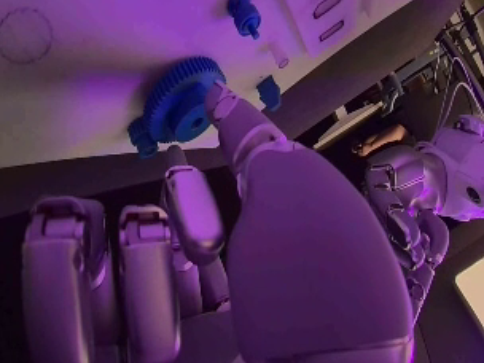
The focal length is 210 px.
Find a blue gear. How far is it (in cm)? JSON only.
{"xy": [183, 99], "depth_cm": 12.7}
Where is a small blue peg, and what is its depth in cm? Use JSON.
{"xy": [242, 13], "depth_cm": 9.4}
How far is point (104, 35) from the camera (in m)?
0.075
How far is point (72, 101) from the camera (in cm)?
9.2
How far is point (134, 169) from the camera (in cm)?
23.6
